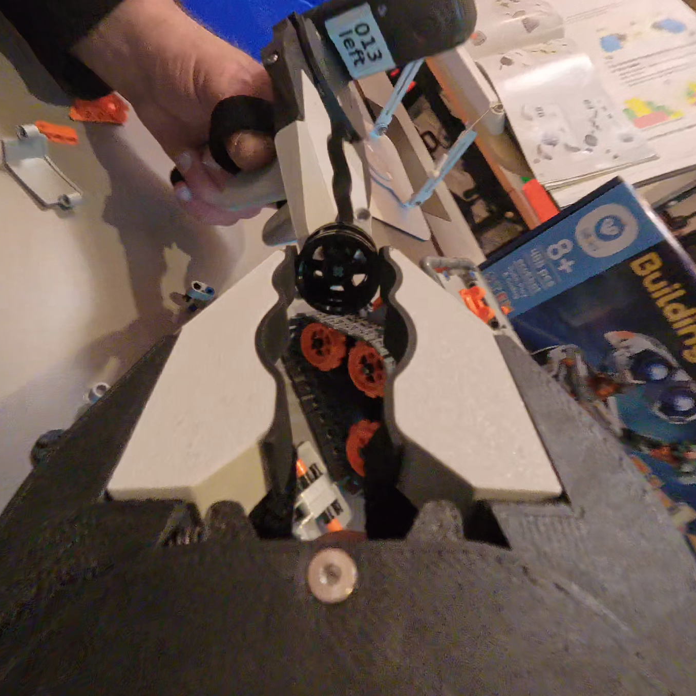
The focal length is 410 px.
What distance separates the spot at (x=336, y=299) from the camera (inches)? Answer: About 5.8 inches
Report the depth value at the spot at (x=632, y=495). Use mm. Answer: About 67 millimetres
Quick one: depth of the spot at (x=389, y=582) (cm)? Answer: About 5.4 centimetres
